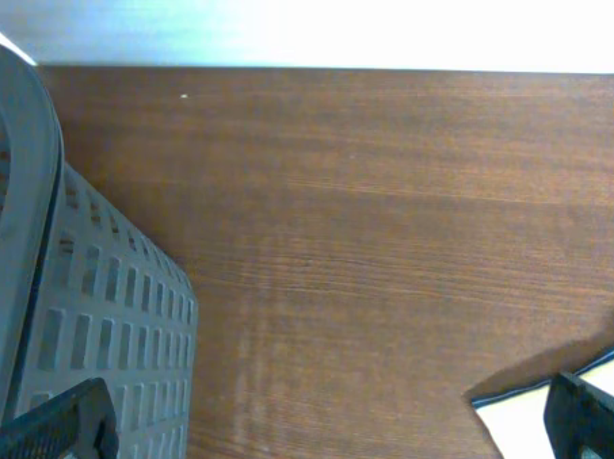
the grey perforated plastic basket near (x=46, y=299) side relative to gripper (left/right): Left
the grey perforated plastic basket offset from the gripper tips along pointing direction: 8.9 centimetres
